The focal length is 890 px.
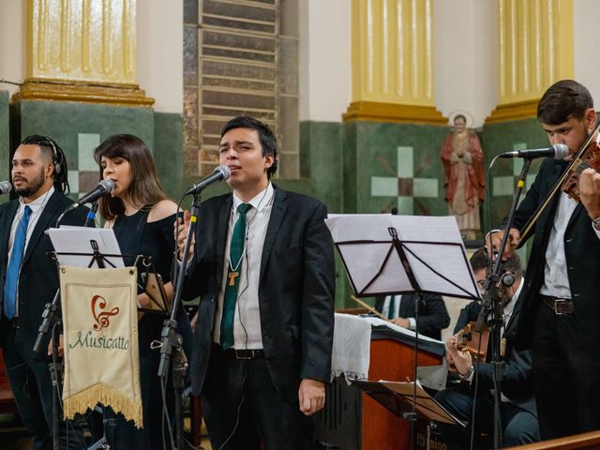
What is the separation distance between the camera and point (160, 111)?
25.6 feet

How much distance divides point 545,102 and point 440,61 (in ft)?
20.0

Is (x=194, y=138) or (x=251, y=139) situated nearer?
(x=251, y=139)

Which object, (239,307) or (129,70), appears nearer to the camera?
(239,307)

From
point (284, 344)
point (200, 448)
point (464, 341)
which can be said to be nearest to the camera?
point (284, 344)

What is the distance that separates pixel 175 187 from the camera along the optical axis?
7848 mm

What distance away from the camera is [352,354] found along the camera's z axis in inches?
195

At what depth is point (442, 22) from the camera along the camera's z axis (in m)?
9.36

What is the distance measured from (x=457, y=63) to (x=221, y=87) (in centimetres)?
262

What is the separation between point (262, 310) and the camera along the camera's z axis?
129 inches

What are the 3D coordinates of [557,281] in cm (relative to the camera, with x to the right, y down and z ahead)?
(101, 22, 349)

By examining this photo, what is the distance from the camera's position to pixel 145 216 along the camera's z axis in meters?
4.17

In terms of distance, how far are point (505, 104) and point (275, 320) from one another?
6263 mm

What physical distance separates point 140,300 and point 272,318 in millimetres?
944

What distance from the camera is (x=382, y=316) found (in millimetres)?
6148

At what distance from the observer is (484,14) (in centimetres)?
938

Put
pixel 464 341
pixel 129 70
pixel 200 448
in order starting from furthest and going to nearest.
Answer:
pixel 129 70 → pixel 200 448 → pixel 464 341

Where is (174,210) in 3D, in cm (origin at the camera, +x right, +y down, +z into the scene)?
(-59, -7, 423)

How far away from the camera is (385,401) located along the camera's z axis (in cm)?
466

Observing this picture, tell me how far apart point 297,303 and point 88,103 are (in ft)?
14.6

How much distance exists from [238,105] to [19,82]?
2156mm

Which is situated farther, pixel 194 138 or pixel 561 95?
pixel 194 138

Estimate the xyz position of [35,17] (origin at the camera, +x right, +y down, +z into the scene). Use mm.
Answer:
(-2131, -1671, 7168)
